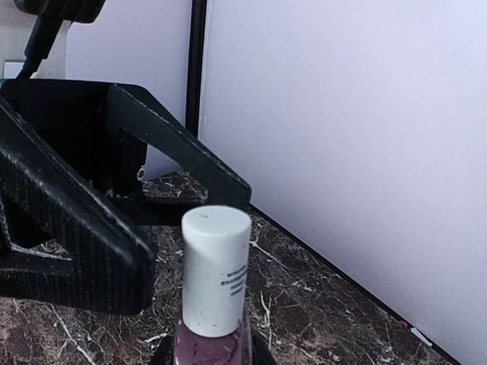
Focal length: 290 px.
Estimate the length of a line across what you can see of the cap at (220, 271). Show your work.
True size: about 1.4 cm
Edge pixels: (183, 271), (246, 271)
Size in the image = 246 - 183 = 63 px
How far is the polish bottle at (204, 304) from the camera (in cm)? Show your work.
True size: about 1.5 cm
Edge pixels: (181, 304), (243, 304)
Size in the image = 243 - 181 = 62 px
Distance from the camera = focal length * true size / size in the image = 290 * 1.5 / 62 = 7.0 cm
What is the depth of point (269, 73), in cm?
59.9
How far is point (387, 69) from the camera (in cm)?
39.6
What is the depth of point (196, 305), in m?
0.064
